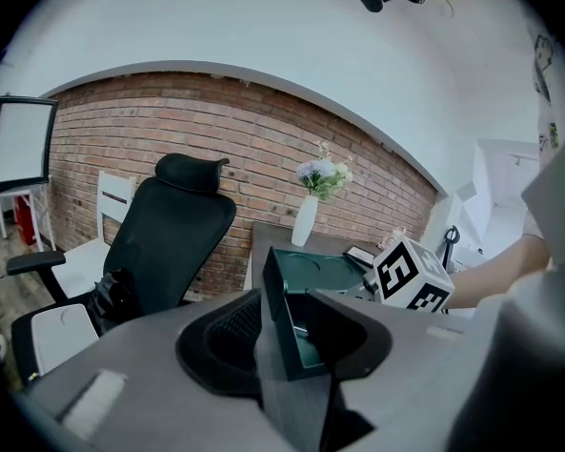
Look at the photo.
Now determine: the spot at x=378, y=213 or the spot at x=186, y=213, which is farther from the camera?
The spot at x=378, y=213.
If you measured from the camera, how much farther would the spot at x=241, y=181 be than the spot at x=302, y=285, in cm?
42.2 cm.
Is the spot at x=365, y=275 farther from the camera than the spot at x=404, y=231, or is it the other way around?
The spot at x=404, y=231.
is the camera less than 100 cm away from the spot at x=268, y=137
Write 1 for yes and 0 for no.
1
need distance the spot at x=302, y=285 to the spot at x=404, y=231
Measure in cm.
102.6 cm.
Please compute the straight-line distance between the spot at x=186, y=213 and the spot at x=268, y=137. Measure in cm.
49.3 cm.
